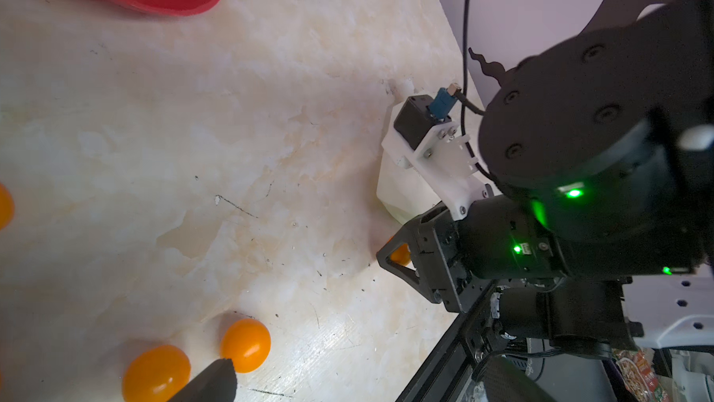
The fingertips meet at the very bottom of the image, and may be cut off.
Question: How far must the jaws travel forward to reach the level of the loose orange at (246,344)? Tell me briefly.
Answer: Still 63mm.

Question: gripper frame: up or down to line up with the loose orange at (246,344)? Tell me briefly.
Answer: The gripper should go down.

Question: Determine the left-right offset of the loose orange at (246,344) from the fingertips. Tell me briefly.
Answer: 73mm to the left, roughly.

